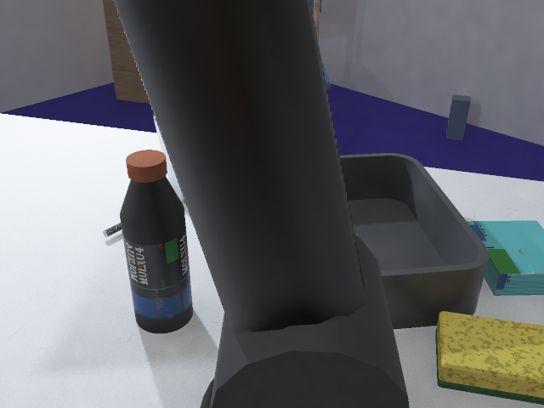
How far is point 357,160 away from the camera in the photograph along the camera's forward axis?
0.655 m

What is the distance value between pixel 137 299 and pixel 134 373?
61 mm

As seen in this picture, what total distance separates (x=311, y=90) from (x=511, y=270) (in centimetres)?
36.6

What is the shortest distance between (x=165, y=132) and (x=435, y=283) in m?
0.305

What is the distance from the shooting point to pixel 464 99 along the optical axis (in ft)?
9.044

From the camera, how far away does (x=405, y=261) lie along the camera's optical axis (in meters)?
0.577

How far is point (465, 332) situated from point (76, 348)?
320mm

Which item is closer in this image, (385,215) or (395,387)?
(395,387)

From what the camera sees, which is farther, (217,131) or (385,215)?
(385,215)

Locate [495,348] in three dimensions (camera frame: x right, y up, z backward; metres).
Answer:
(0.175, -0.113, -0.443)

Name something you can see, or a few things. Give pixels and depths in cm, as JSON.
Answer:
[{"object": "box", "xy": [512, 256], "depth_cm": 54.7}, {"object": "bottle", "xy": [155, 246], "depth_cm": 44.4}]

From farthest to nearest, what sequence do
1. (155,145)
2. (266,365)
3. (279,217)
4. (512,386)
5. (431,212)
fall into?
(155,145), (431,212), (512,386), (266,365), (279,217)

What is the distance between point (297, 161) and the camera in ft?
0.816

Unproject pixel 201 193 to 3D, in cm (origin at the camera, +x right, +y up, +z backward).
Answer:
(-3.2, 0.5, -25.7)

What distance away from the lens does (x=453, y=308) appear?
0.493 m

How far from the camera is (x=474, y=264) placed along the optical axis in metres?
0.478

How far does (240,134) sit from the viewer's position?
0.772 feet

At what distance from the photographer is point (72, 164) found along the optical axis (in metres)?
0.766
